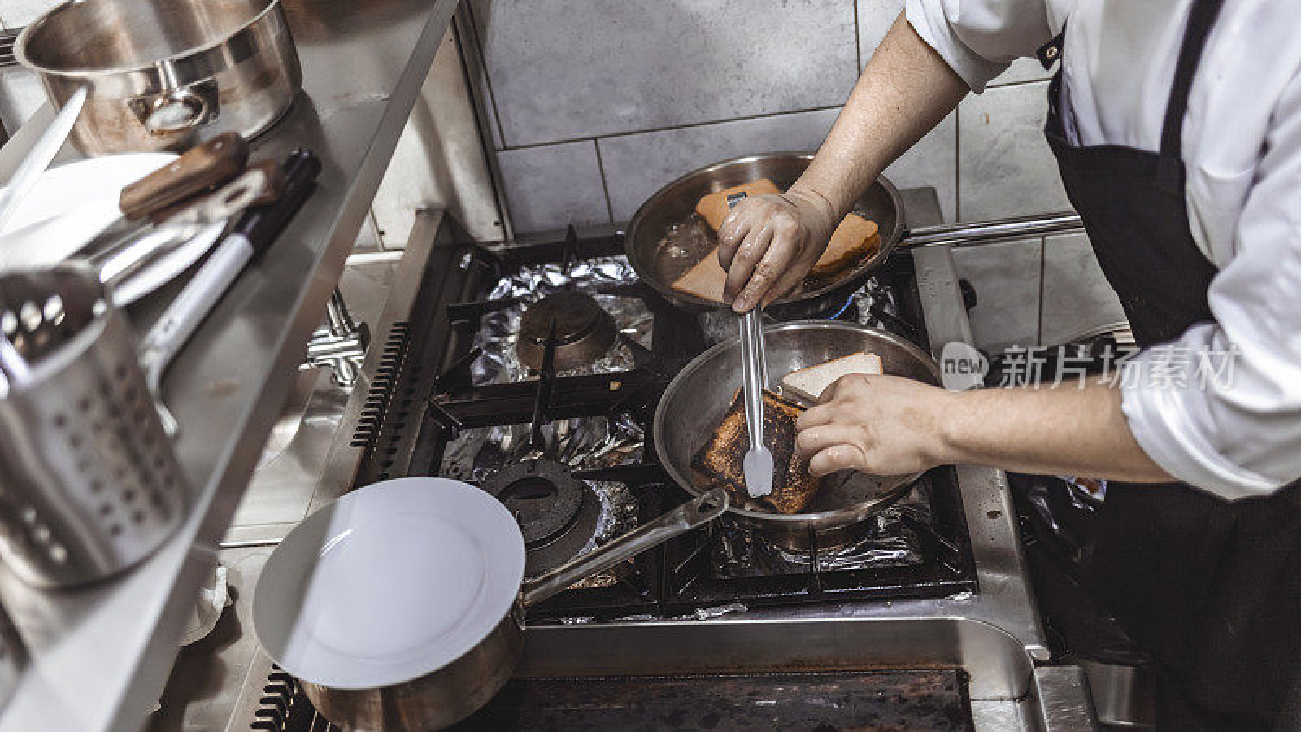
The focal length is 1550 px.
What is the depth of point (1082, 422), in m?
1.14
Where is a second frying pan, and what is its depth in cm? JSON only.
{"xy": [690, 238], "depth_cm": 172.4}
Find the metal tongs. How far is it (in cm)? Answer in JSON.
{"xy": [753, 394], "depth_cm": 138.1}
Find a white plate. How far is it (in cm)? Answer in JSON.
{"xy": [387, 583], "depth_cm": 122.5}
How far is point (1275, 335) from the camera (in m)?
1.04
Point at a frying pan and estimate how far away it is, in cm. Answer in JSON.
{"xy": [784, 357], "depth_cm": 155.7}
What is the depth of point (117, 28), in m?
1.27
